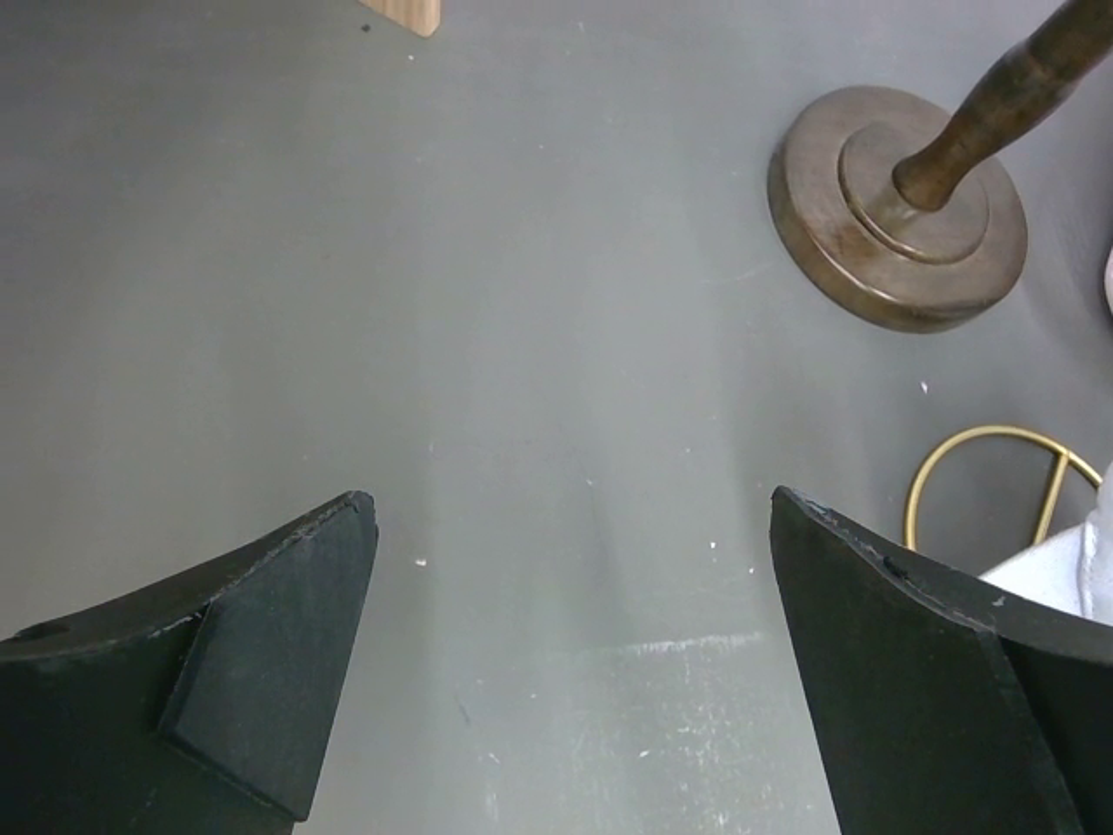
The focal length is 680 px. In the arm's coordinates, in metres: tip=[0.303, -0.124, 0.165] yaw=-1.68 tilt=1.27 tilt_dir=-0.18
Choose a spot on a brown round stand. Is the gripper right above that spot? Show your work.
Brown round stand: pixel (899, 209)
Where the gripper would land: (493, 596)
Offset right in the picture: about 0.208 m
Offset up in the picture: about 0.206 m
Picture right, in the arm's axes = (cos(yaw), sin(yaw)) = (cos(-1.68), sin(-1.68)) = (-0.109, -0.994)
Picture up, in the arm's axes = (-sin(yaw), cos(yaw)) = (0.994, -0.109)
Move = offset right * picture right + offset up * picture up = 0.208 * (-0.109, -0.994) + 0.206 * (0.994, -0.109) = (0.182, -0.229) m
New position = tip + move = (0.303, -0.124) + (0.182, -0.229) = (0.485, -0.353) m
Distance to move = sqrt(0.182^2 + (-0.229)^2) = 0.293 m
Lined up (within 0.02 m)? 0.293 >= 0.02, so no
